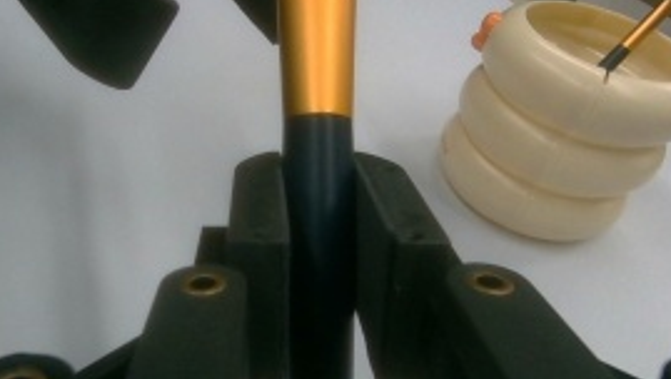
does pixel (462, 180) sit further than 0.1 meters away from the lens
yes

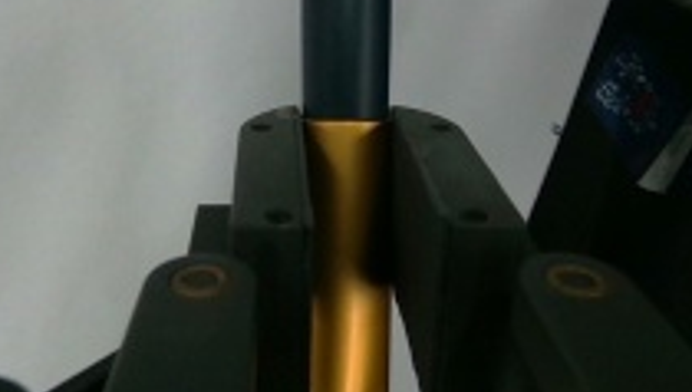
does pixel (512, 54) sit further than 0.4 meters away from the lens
no

